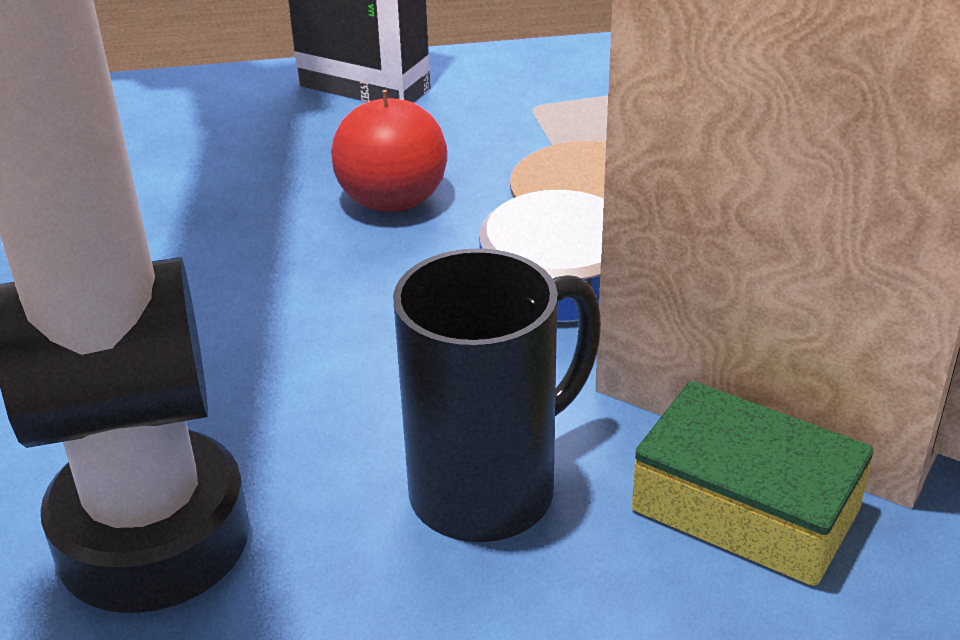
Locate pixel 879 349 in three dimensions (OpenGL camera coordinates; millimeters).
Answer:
(163, -12, -509)

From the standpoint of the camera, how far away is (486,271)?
0.524m

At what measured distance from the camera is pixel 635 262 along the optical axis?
21.83 inches

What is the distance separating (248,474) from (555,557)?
0.147 m

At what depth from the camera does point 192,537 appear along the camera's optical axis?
0.495 meters

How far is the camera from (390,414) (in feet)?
1.973

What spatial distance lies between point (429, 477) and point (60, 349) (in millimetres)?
160

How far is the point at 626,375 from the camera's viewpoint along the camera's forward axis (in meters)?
0.594

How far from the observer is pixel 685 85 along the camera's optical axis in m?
0.493

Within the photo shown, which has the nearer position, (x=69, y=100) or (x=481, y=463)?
(x=69, y=100)

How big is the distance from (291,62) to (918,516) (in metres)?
0.568

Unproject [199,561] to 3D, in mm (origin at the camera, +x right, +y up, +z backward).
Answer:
(-112, -97, -500)

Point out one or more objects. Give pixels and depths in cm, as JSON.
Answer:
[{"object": "mug", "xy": [485, 387], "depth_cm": 48.2}]

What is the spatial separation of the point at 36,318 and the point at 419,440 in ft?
0.521

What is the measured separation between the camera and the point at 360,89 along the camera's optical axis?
858 millimetres

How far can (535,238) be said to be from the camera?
0.657 meters

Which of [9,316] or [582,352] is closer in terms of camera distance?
[9,316]

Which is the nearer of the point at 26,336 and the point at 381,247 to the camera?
the point at 26,336
